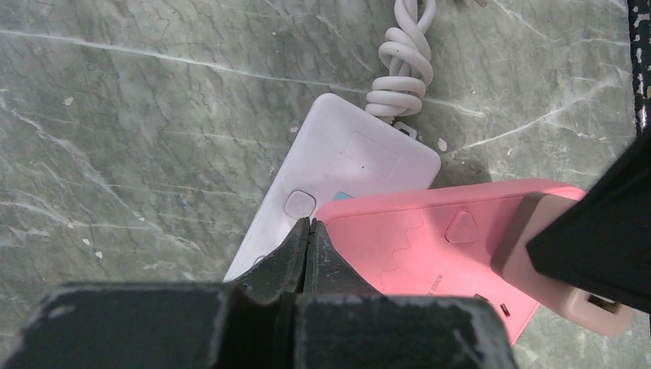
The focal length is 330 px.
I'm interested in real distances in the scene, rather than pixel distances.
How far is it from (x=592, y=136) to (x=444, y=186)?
10.6 cm

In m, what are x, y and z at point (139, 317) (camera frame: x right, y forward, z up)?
(-0.018, 0.032, -0.013)

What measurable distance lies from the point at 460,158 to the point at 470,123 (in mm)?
23

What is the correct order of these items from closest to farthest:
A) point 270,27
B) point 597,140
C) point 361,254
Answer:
point 361,254, point 270,27, point 597,140

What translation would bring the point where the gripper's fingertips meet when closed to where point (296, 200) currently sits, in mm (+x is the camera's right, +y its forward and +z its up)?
(-9, 30, 10)

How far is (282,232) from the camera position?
0.596 ft

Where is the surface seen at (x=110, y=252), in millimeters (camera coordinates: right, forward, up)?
(-135, 206, -41)

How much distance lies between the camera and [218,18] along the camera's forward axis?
0.191m

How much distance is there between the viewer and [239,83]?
197mm

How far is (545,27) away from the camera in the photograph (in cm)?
20.6

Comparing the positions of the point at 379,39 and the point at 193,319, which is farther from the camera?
the point at 379,39

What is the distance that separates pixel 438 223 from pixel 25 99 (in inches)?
9.37

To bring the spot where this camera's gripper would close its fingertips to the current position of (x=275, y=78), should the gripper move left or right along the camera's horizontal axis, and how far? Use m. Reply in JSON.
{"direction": "left", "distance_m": 0.023}

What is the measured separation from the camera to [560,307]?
0.370 feet

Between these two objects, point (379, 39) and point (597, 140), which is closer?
point (379, 39)

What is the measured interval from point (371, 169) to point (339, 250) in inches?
1.99

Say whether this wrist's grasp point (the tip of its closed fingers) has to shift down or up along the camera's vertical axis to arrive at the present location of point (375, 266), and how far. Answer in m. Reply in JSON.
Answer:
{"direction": "down", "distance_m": 0.020}

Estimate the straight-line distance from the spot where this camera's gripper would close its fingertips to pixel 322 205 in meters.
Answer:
0.033

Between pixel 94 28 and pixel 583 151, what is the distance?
1.031 ft

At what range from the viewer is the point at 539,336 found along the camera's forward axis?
0.789ft

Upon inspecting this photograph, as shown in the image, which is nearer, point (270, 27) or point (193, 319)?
point (193, 319)

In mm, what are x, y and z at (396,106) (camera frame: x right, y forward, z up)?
(40, 185, 45)

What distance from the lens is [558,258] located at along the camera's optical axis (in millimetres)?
111

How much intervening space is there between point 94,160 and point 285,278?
177 millimetres

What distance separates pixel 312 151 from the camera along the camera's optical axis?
176 mm

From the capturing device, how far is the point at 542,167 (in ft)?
0.723

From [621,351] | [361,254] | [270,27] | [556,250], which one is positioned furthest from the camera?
[621,351]
